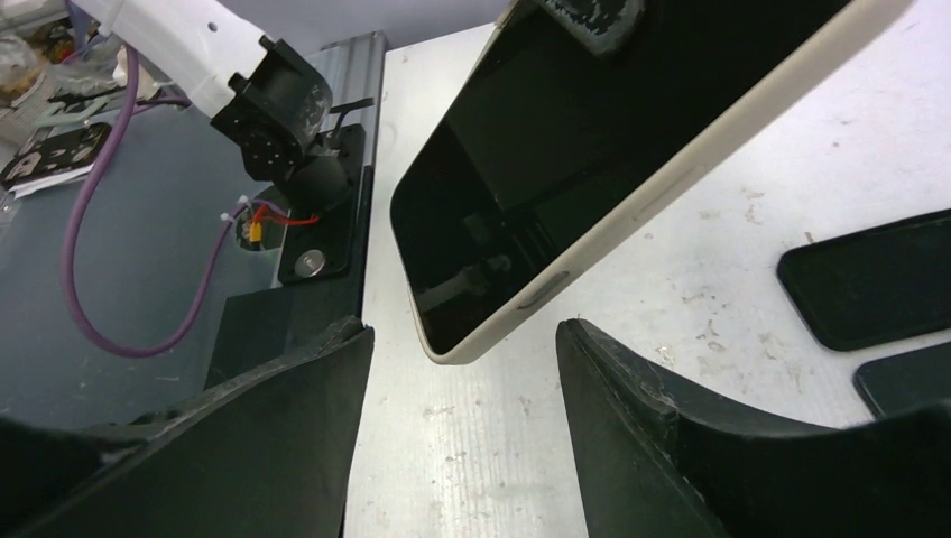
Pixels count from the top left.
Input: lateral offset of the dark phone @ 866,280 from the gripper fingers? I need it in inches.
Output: 10.3 in right
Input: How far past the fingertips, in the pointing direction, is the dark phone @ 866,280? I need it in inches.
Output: approx. 4.5 in
